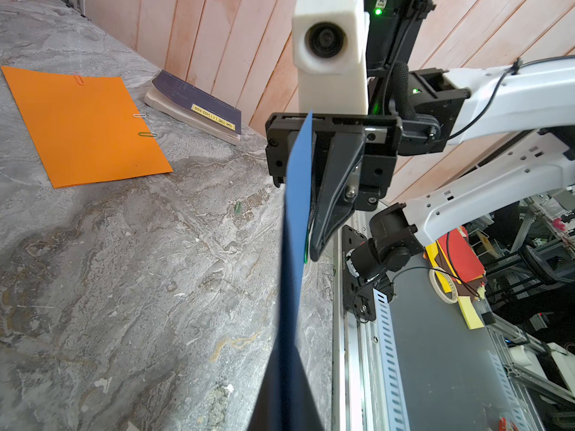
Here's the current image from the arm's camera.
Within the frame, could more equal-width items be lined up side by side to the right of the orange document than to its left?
yes
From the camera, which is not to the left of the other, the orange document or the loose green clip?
the loose green clip
